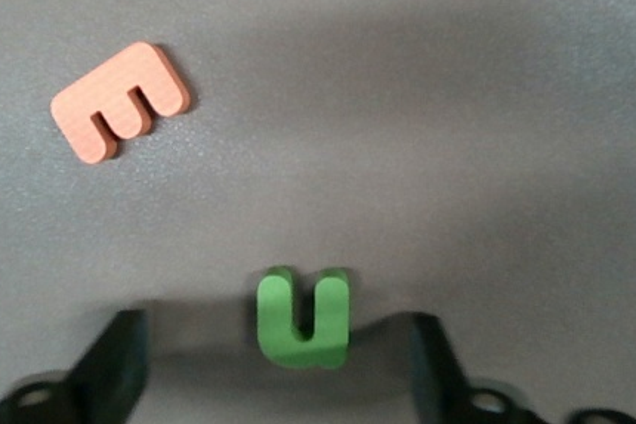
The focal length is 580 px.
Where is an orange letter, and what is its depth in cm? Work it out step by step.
Location: (107, 92)
Edges: (65, 135), (174, 68)
Apparent size = sqrt((174 - 65)^2 + (135 - 68)^2) = 128 px
Real size: about 3.3 cm
Depth = focal length * real size / apparent size = 580 * 3.3 / 128 = 15.0 cm
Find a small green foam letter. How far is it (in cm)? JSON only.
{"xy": [287, 346], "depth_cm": 14.7}
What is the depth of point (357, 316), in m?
0.152
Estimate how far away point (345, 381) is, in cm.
15.4
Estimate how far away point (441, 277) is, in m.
0.150
